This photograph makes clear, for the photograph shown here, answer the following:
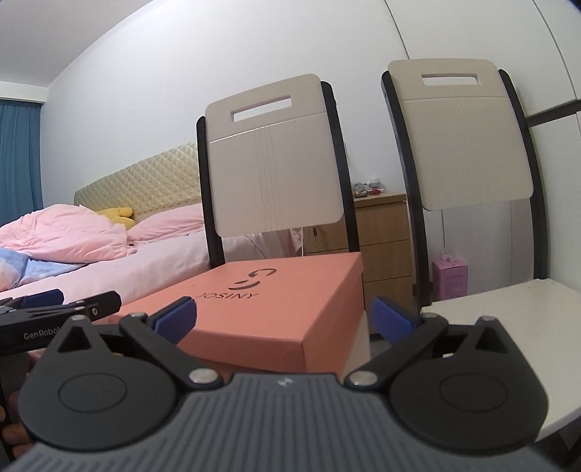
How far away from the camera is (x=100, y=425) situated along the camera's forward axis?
33 millimetres

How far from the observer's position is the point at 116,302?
7.36 inches

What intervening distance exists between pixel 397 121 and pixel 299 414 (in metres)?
0.545

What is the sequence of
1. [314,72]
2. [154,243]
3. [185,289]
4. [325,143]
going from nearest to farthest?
[185,289]
[325,143]
[154,243]
[314,72]

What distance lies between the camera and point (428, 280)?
18.48 inches

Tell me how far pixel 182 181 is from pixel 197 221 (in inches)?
20.37

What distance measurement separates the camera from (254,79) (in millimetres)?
1377

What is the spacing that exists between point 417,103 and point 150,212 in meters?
1.538

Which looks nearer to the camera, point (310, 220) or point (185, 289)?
point (185, 289)

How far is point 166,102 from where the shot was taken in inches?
60.17

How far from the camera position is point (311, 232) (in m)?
0.979

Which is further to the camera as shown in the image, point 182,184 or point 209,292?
point 182,184

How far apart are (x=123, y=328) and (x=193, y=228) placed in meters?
1.029

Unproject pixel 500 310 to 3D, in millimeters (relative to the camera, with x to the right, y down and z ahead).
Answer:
(374, 131, 347)

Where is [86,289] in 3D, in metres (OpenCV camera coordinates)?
(-0.320, 0.087, 0.345)

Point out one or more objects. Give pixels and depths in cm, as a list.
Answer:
- white table (508, 309): 34.2 cm

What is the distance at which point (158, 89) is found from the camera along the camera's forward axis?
1.535 metres

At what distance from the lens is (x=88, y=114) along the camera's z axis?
5.684 feet
